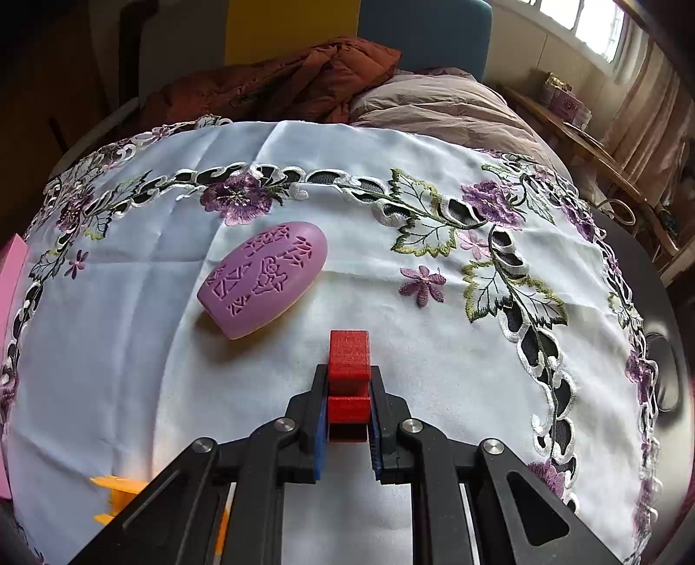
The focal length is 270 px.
measured depth of point (318, 428) = 0.079m
point (239, 144) observed depth = 0.213m
point (374, 154) range from camera = 0.217m
point (318, 428) to point (201, 307) dist = 0.095m
point (190, 290) distance to camera = 0.135m
lens-to-point (517, 154) distance = 0.279m
point (291, 404)/point (201, 307) closer to camera = point (291, 404)
